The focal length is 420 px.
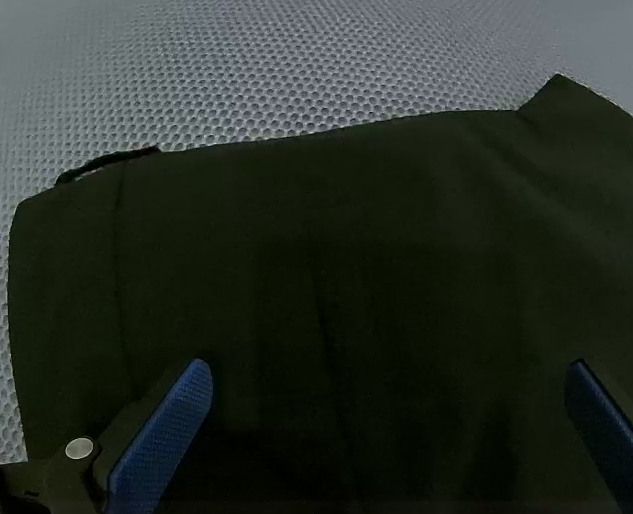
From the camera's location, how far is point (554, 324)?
143mm

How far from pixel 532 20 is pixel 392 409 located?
30.1 cm

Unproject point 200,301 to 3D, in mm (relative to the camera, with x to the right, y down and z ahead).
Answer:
(-36, 14, 126)

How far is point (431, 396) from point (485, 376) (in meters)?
0.021

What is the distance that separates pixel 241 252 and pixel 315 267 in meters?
0.024

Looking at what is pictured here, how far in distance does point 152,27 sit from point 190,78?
0.196ft

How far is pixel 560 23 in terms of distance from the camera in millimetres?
263

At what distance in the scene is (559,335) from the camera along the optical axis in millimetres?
142

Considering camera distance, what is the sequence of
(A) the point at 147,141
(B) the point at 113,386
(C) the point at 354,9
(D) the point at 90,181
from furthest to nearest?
(C) the point at 354,9
(A) the point at 147,141
(D) the point at 90,181
(B) the point at 113,386

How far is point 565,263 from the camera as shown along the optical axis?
156 millimetres

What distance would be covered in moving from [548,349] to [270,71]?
18.8 cm

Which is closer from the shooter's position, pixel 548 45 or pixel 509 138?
pixel 509 138

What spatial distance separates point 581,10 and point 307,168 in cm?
33.3

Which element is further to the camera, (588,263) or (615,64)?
(615,64)

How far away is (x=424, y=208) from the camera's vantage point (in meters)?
0.152

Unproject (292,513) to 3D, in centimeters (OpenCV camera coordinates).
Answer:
(-1.0, 7.5, 10.8)

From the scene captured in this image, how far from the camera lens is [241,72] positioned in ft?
0.681

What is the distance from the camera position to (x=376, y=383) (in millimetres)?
128

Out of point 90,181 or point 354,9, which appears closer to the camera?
point 90,181

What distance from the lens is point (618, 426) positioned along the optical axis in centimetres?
6.9

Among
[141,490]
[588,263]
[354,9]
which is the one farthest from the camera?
[354,9]

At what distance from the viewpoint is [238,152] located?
0.476 feet

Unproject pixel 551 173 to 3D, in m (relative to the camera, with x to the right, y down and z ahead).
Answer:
(0.109, -0.039, 0.173)
